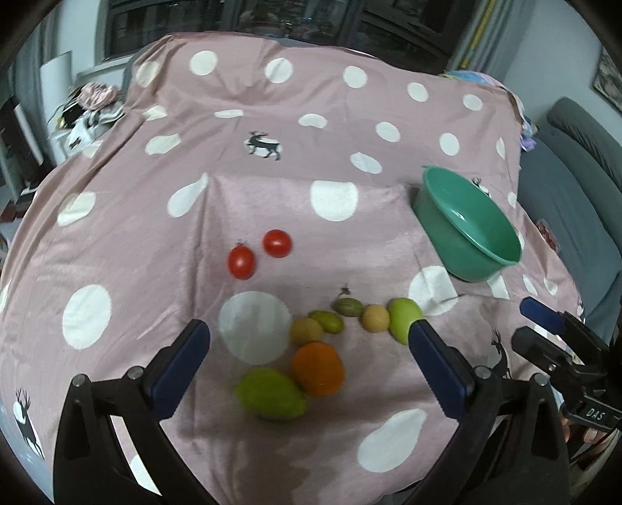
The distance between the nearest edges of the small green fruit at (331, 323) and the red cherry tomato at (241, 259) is 6.5 cm.
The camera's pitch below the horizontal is 50 degrees.
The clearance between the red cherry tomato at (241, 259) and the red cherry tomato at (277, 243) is 2.2 cm.
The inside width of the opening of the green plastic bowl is 19.8 cm.
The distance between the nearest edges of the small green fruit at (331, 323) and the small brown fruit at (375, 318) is 2.1 cm.
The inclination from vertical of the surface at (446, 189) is 13 degrees.
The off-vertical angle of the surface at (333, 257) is 90 degrees.
